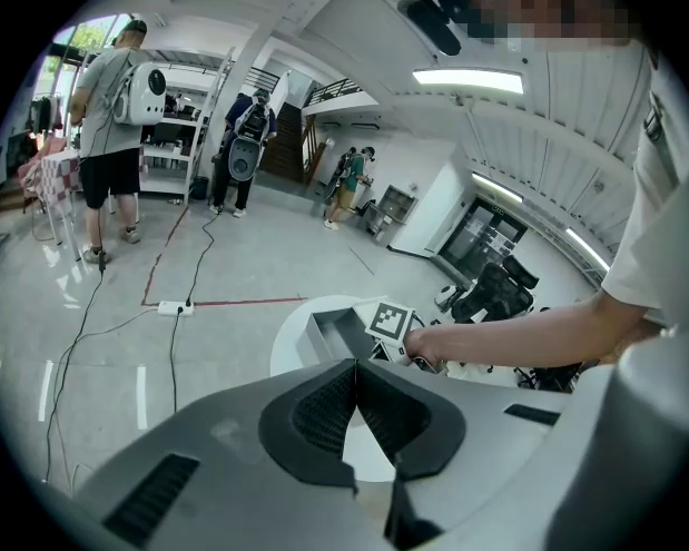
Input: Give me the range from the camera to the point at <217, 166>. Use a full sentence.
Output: Along the camera's viewing axis, the point at <217, 166> is 1.55 m out.
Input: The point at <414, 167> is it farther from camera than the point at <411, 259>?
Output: No.
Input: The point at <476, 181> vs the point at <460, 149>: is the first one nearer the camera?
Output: No.
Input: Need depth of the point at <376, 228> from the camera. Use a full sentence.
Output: By my estimate, the point at <376, 228> is 3.64 m from the camera.
